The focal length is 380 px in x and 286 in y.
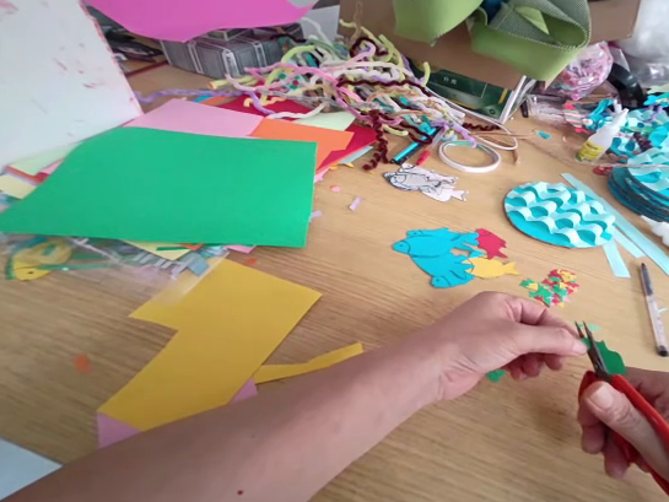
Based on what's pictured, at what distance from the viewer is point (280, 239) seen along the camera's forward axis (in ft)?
1.277

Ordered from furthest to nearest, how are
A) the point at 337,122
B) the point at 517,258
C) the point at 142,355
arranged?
the point at 337,122 → the point at 517,258 → the point at 142,355

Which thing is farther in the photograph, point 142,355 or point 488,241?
point 488,241

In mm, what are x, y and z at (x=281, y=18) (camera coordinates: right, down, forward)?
(-87, -492, 605)

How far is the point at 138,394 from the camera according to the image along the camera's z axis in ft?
1.024

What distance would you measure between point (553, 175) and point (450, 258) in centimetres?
25.7

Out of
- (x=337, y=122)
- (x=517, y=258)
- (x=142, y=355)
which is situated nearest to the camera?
(x=142, y=355)

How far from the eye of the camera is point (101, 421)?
303 millimetres

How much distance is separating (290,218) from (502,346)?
0.256 metres

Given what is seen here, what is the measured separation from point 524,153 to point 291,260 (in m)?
0.396

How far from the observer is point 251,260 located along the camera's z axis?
384 millimetres

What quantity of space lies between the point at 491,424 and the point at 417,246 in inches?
8.11

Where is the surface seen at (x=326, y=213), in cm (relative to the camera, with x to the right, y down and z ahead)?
(-0.6, -5.4, 42.2)

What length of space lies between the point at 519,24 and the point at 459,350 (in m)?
0.452

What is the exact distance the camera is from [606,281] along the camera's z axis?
35.5cm

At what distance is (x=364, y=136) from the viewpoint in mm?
499

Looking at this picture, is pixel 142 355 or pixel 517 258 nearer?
pixel 142 355

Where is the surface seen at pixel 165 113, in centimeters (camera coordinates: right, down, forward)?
(-20.2, -22.8, 52.2)

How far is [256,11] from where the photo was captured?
0.606m

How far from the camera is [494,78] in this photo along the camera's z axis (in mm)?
491

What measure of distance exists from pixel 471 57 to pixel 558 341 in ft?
1.741

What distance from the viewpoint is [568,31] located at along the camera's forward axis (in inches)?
13.40

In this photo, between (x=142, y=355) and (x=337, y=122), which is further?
(x=337, y=122)
